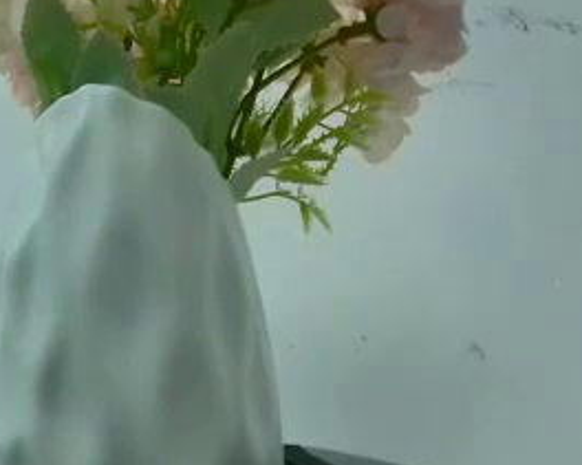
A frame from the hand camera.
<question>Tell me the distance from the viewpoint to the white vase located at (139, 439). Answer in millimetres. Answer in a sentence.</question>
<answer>Relative to the camera, the white vase located at (139, 439) sits at a depth of 42 mm.</answer>
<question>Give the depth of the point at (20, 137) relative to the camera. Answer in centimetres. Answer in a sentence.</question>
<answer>From where the picture was taken, the point at (20, 137) is about 24 cm away.</answer>
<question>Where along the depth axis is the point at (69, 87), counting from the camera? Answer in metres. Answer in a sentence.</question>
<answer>Measured from the camera, the point at (69, 87) is 0.06 m away.</answer>
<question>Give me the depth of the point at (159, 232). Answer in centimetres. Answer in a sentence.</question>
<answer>The camera sees the point at (159, 232) at a depth of 5 cm.</answer>
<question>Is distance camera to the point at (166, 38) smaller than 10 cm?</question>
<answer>yes</answer>
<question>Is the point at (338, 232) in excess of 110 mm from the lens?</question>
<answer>yes</answer>
